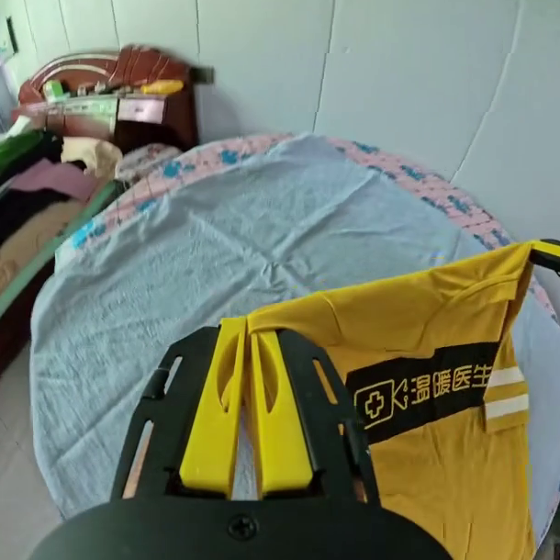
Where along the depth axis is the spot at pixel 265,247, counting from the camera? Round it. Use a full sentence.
From the lens, the spot at pixel 265,247 is about 0.55 m away.

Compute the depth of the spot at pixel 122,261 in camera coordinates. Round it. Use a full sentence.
From the viewpoint of this photo, the spot at pixel 122,261 is 0.47 m away.

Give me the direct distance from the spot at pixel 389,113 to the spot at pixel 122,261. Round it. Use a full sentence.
The spot at pixel 122,261 lies at a distance from the spot at pixel 389,113 of about 1.11 m.

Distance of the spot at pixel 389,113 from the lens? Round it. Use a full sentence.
The estimated depth of the spot at pixel 389,113 from the camera is 0.93 m.

